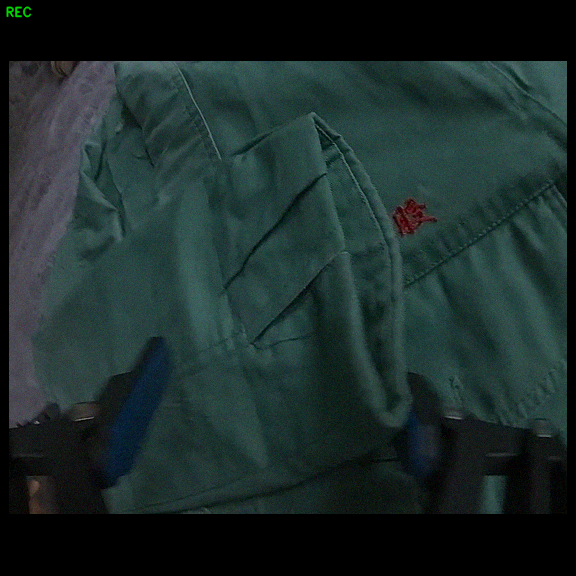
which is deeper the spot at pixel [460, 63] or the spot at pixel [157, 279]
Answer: spot at pixel [157, 279]
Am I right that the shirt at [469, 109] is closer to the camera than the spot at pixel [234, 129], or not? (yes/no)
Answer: yes
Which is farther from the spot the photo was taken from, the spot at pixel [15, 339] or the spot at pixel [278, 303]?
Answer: spot at pixel [15, 339]
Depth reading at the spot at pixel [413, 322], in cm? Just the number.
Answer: 10.9
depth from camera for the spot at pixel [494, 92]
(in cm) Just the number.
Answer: 8.8
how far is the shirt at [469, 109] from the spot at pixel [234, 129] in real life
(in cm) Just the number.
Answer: 11.1
